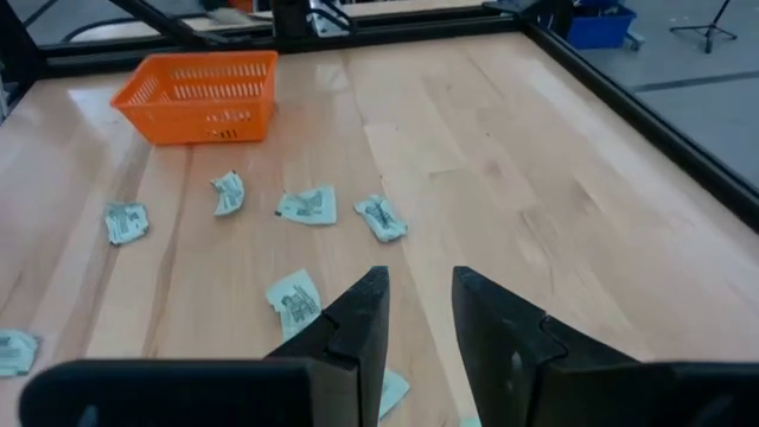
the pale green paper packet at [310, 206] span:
5.2 cm
